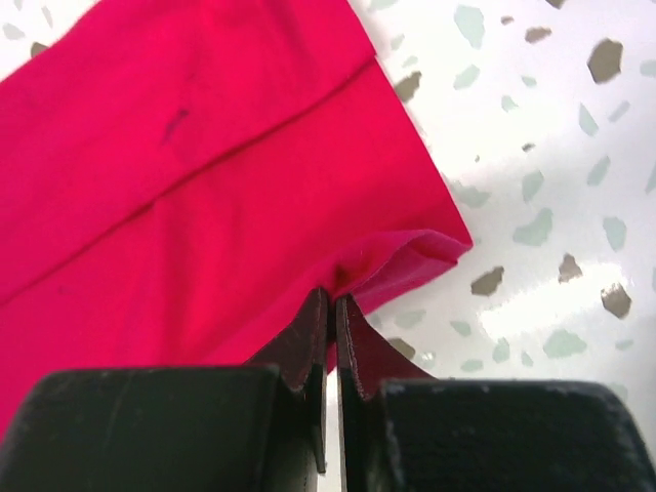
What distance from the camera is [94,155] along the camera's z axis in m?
0.23

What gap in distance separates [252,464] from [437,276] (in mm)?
187

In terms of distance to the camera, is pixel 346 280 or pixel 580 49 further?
pixel 580 49

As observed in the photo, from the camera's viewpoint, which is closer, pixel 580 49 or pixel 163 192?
pixel 580 49

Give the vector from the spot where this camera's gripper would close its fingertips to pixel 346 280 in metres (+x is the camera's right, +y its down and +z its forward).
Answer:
(0.006, -0.007, 0.007)

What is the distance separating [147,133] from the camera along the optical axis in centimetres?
22.7

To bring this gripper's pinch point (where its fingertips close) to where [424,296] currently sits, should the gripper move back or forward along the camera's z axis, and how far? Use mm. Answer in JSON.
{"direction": "forward", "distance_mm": 65}

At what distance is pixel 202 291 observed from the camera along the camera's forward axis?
9.28 inches

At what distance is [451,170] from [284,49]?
0.350 feet

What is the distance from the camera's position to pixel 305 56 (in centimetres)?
20.7

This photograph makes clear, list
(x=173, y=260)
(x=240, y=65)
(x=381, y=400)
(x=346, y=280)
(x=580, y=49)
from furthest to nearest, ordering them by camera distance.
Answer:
1. (x=173, y=260)
2. (x=240, y=65)
3. (x=580, y=49)
4. (x=346, y=280)
5. (x=381, y=400)

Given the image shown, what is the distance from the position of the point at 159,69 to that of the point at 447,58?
0.508 ft

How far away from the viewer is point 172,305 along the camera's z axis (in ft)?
0.79

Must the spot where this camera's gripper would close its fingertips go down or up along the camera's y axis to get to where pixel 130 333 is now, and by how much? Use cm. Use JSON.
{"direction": "down", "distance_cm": 3.2}

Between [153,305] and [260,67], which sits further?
[153,305]

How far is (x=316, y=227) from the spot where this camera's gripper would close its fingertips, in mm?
78

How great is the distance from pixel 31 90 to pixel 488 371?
0.31 metres

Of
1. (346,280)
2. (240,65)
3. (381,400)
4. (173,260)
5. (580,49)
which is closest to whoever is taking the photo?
(381,400)

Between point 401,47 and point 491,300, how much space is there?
137mm

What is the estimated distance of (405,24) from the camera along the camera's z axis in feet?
0.65

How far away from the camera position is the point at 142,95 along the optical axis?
0.23 m

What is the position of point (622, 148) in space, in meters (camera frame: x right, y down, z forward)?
(0.135, -0.049, 0.188)

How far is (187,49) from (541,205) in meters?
0.20

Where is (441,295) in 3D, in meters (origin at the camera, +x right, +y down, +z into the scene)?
(0.055, 0.023, 0.213)

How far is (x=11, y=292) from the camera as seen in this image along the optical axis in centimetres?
26.0

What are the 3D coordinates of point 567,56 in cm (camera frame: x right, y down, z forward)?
(10.9, -9.2, 18.7)

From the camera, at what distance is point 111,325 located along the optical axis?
0.25 m
